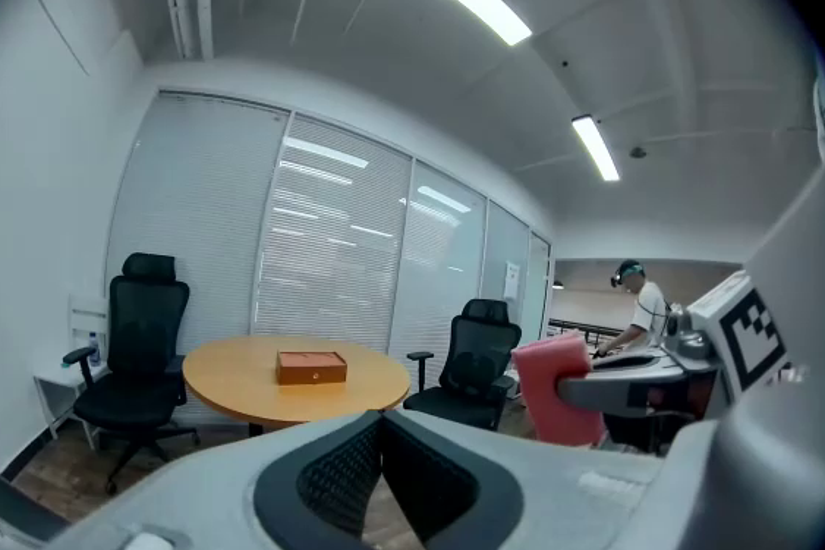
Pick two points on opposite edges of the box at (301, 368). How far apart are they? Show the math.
Real size ≈ 25.1 cm
Edges: (277, 368), (346, 368)
Size in the image = 346 − 277 = 69 px
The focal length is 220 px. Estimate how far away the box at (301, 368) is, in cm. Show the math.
Depth = focal length × real size ÷ size in the image = 220 × 25.1 ÷ 69 = 80.0 cm
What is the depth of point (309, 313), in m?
1.62
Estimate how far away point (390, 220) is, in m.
1.88
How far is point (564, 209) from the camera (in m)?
3.57
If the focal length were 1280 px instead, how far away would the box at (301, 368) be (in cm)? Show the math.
Depth = focal length × real size ÷ size in the image = 1280 × 25.1 ÷ 69 = 465.6 cm
